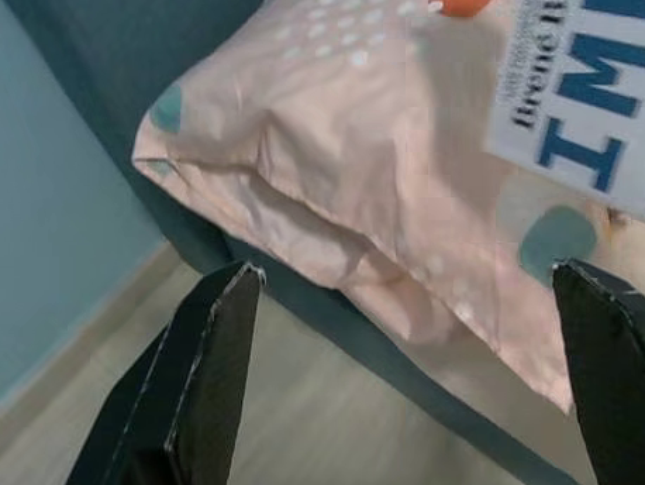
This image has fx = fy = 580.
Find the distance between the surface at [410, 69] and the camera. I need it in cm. The depth of the surface at [410, 69] is 38.1 centimeters.
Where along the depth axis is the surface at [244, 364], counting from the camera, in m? The distance between the lens and the surface at [244, 364] is 0.104 meters.
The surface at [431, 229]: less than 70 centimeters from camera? yes
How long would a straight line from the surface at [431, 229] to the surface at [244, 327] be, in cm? A straight line from the surface at [431, 229] to the surface at [244, 327] would be 28.3 centimeters long.
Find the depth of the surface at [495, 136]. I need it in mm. The surface at [495, 136] has a depth from the camera of 272 millimeters.
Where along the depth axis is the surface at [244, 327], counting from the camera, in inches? The range from the camera to the surface at [244, 327] is 4.1 inches.
